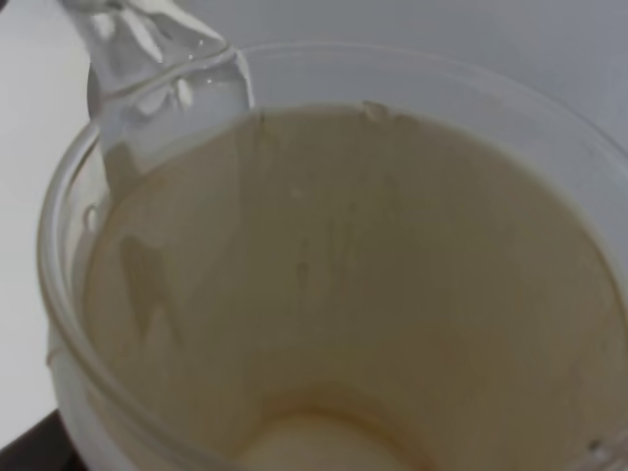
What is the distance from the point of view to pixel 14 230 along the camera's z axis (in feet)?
0.85

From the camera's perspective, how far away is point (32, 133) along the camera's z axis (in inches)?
9.74

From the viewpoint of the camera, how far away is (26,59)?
23.2 cm

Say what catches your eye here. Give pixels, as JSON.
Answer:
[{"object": "blue-sleeved cup", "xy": [334, 285]}]

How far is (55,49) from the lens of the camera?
24.2 centimetres

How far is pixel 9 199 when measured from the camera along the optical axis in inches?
9.81

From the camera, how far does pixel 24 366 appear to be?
11.37 inches

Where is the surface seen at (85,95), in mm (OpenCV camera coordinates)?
(-101, -62, 265)

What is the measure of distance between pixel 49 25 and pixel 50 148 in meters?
0.05

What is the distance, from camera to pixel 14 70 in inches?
9.02

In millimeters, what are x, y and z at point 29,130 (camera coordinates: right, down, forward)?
(-116, -43, 246)

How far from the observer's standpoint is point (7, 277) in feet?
0.86
